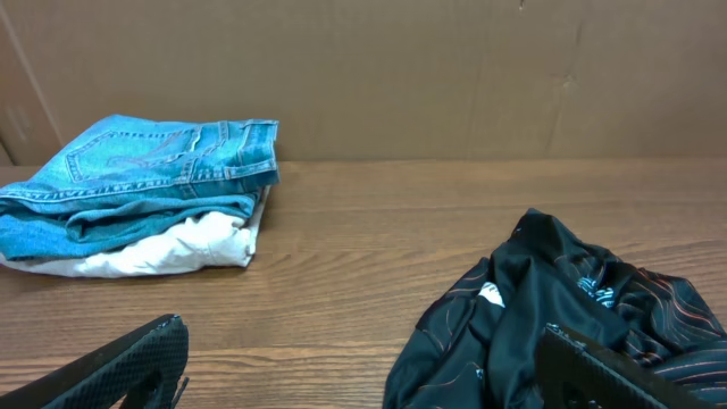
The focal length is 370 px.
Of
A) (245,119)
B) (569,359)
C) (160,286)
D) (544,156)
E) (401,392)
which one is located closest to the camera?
(569,359)

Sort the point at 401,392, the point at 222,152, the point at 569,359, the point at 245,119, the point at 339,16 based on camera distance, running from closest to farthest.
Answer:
the point at 569,359 < the point at 401,392 < the point at 222,152 < the point at 339,16 < the point at 245,119

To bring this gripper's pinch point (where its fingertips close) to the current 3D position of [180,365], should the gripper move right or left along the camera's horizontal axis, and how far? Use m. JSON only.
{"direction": "left", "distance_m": 0.046}

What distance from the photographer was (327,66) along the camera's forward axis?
54.8cm

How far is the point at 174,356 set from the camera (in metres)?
0.089

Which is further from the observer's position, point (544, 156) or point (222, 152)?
point (544, 156)

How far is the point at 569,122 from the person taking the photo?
616mm

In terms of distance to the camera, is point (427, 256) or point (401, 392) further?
point (427, 256)

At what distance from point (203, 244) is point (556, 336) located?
33.0 cm

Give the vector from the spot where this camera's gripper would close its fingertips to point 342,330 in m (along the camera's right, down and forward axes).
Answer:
(-0.018, 0.071, 0.215)

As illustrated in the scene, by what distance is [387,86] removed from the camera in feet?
1.862

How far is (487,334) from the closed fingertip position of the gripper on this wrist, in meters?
0.220

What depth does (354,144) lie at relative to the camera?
24.20 inches

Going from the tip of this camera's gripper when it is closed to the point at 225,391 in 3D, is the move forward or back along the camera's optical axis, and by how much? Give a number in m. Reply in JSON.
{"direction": "forward", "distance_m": 0.165}

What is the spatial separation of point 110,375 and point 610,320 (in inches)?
12.09

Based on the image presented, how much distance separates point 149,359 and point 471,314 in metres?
0.263

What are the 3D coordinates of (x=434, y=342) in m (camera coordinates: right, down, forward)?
(0.053, 0.104, 0.280)

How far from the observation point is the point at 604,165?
0.622 metres

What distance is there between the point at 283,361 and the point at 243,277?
11.2 centimetres

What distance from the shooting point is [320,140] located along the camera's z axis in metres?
0.608

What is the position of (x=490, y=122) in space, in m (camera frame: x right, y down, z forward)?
(0.205, -0.138, 0.607)

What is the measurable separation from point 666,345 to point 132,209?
0.464 meters

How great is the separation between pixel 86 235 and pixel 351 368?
0.288 metres

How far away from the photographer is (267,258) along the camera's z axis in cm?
39.3

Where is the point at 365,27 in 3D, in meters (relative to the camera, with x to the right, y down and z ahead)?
(0.000, -0.253, 0.523)

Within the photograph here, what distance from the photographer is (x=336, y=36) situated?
0.527 m

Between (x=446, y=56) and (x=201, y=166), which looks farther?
(x=446, y=56)
